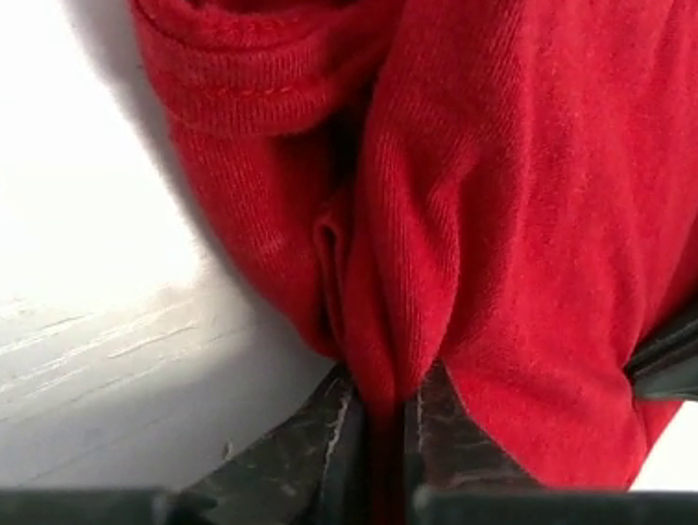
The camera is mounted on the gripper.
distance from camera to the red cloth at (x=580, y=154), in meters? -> 0.152 meters
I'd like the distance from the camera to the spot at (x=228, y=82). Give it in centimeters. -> 10.0 centimeters
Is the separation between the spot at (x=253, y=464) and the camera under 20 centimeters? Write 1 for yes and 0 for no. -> 1
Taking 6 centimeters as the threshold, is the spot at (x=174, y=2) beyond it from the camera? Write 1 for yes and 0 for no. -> 1
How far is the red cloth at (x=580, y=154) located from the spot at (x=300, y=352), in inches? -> 2.8 inches
